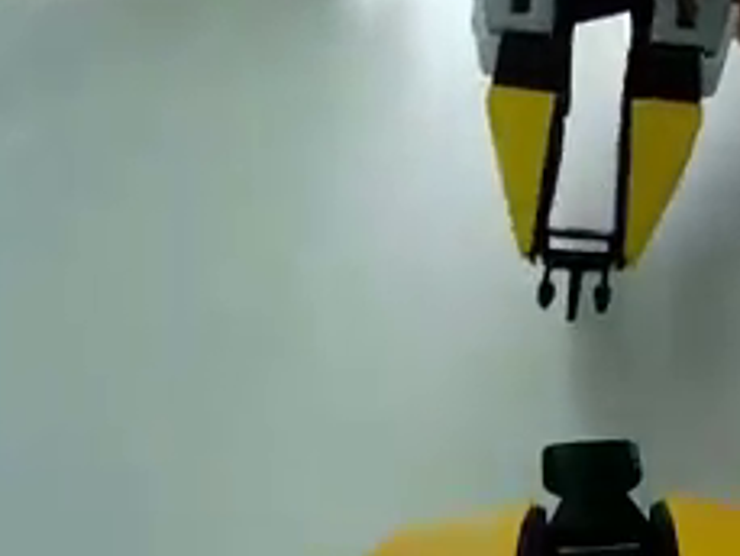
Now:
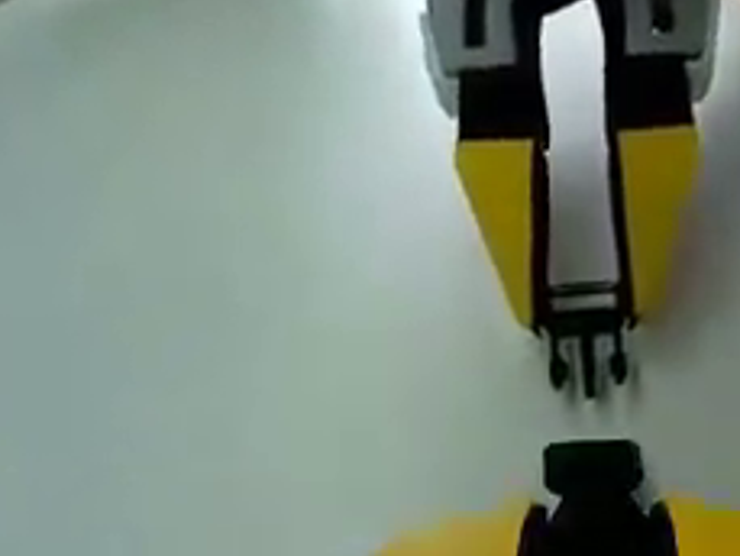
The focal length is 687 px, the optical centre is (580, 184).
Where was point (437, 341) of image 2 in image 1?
[437, 352]
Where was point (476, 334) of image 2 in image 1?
[482, 346]
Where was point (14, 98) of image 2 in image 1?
[49, 75]
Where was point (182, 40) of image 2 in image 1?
[216, 40]
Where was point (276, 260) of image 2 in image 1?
[299, 265]
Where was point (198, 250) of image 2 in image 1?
[228, 248]
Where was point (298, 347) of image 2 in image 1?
[315, 345]
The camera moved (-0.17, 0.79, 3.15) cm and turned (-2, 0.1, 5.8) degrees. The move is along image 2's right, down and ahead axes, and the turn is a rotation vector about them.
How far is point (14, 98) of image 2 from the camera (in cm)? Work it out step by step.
Match in image 1: (49, 75)
Lens distortion: too large to triangulate
Estimated depth ≈ 38.9 cm
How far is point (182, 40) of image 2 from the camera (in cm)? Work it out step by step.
Match in image 1: (216, 40)
Lens distortion: too large to triangulate
Estimated depth ≈ 45.9 cm
